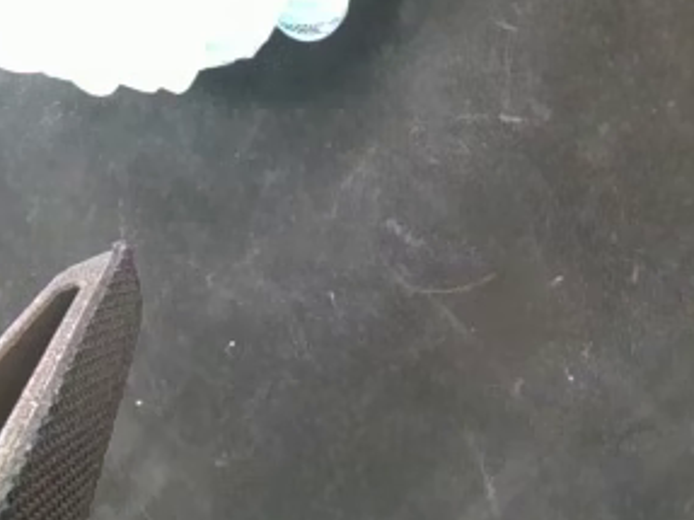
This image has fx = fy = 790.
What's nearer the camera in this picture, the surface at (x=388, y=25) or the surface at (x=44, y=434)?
the surface at (x=44, y=434)
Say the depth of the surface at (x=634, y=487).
approximately 8.9 inches
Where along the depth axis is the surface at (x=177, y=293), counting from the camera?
approximately 11.4 inches
